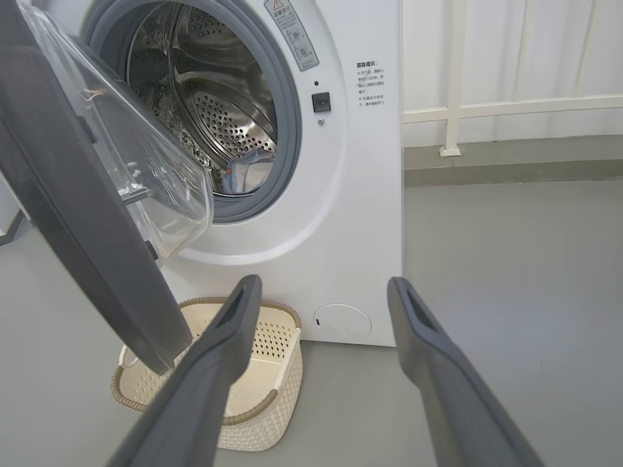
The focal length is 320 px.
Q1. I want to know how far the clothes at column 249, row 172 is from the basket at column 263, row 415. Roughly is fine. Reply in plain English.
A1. Approximately 403 mm.

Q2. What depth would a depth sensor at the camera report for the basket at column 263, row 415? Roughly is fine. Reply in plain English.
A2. It's about 405 mm away.

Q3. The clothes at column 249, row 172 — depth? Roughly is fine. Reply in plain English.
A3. About 603 mm from the camera.

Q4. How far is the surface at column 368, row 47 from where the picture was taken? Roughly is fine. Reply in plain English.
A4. It's about 323 mm away.

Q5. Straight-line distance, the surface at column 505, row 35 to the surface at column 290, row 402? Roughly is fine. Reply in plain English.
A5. About 1114 mm, straight-line.

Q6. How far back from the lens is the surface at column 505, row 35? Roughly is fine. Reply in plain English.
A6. That's 906 mm.

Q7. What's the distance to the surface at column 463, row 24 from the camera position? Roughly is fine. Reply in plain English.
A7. 819 mm from the camera.

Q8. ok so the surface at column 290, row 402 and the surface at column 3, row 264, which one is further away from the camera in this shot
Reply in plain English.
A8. The surface at column 3, row 264, by depth.

